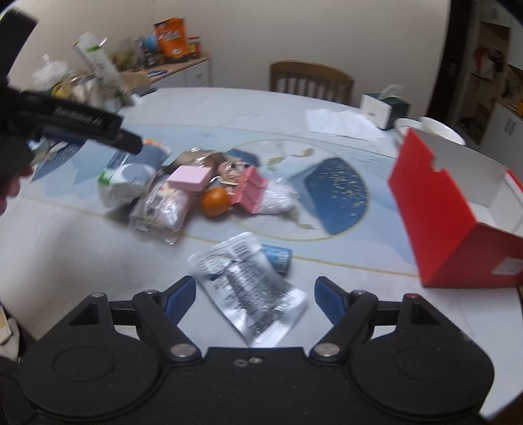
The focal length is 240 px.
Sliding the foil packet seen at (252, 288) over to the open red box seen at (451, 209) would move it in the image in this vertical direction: up.
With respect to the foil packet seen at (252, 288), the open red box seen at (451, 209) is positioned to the right in the frame.
